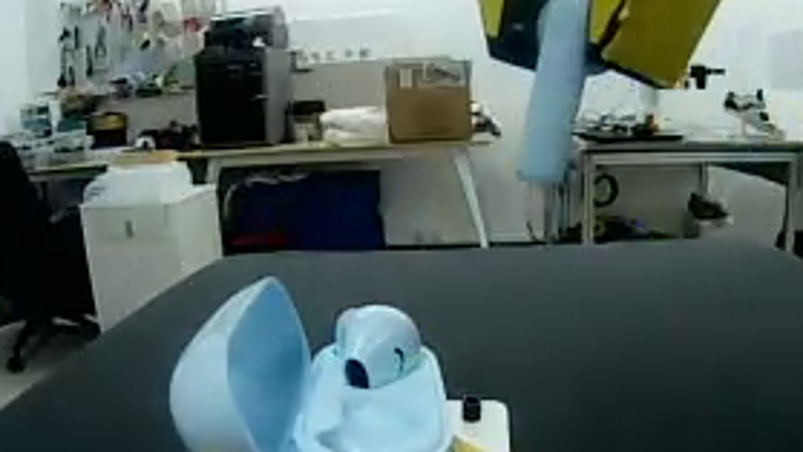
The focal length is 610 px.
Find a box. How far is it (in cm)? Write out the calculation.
Position in the image: (430, 87)
Opposite edges: (387, 100), (470, 100)
Span in pixels = 470 - 387 = 83 px
Real span ≈ 34.4 cm
Depth = focal length · real span / span in pixels = 610 · 34.4 / 83 = 252.8 cm
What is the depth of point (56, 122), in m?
3.28
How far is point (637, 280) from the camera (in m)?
0.55
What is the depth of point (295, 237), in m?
2.94
